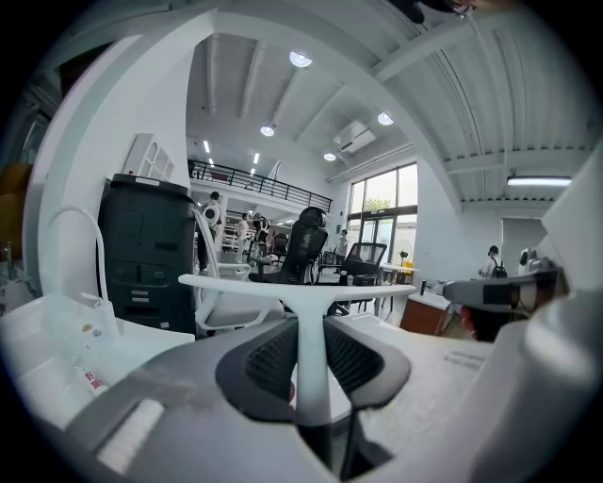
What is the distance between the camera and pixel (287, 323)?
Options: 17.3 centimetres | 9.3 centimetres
9.3 centimetres
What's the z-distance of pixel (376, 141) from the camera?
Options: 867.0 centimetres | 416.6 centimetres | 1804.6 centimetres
416.6 centimetres
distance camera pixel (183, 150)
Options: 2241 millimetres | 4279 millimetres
2241 millimetres
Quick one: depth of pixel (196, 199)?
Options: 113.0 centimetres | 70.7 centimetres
70.7 centimetres
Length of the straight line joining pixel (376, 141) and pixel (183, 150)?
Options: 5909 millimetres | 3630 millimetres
5909 millimetres
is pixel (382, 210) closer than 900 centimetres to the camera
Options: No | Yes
Yes
